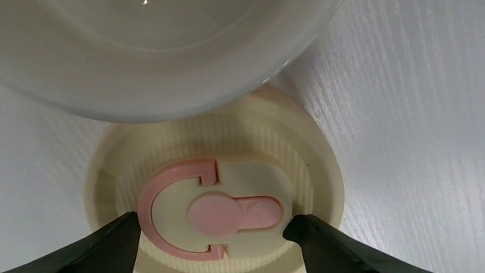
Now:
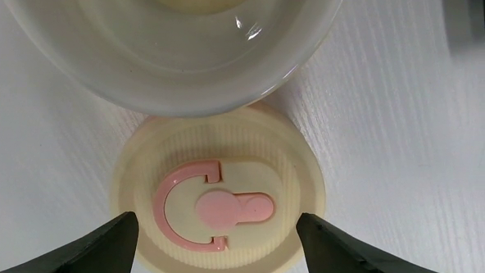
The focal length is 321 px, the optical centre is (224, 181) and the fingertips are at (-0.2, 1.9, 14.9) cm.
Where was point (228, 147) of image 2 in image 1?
[225, 142]
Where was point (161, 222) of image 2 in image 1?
[149, 229]
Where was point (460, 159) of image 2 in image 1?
out of view
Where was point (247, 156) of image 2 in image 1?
[249, 153]
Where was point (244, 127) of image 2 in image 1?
[244, 118]
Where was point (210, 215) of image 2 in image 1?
[205, 222]
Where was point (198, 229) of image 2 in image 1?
[191, 237]
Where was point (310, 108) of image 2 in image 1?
[326, 81]
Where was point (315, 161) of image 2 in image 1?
[333, 154]
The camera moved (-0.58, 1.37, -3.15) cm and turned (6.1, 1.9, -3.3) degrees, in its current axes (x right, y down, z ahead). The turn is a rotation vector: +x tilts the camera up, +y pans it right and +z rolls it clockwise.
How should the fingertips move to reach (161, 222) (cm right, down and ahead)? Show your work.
In image 1: (149, 229)
Lens distortion: small
Without the rotation = (149, 229) rotated by (-6.1, -1.9, 3.3) degrees = (132, 260)
Shift in y = 260 − 222 = 38 px
Pixels from centre = 260 − 181 = 79 px
Depth = (focal length × move down − pixels from centre × move ahead) ÷ shift = (321 × 1.37 − 79 × (-3.15)) ÷ 38 = (439.77 − (-248.85)) ÷ 38 = 688.62 ÷ 38 = 18.1 cm
Right of the camera = (x − centre x) × depth ÷ focal length = (161 − 224) × 18.1 ÷ 321 = -3.6 cm
Down from the camera = (y − centre y) × depth ÷ focal length = (222 − 181) × 18.1 ÷ 321 = 2.3 cm
From the fingertips = (right, down, depth) − fingertips = (-3.6, 2.3, 18.1) − (-0.2, 1.9, 14.9) = (-3.4, 0.4, 3.2) cm
Between the fingers? no
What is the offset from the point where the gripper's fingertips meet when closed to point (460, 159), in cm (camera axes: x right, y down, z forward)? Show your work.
In image 1: out of view, so can't triangulate
Estimated depth ≈ 17.9 cm
Right of the camera ≈ 13.4 cm
Down from the camera ≈ -1.3 cm
From the fingertips = (right, down, depth) − fingertips = (13.4, -1.3, 17.9) − (-0.2, 1.9, 14.9) = (13.6, -3.2, 3.0) cm
Between the fingers? no
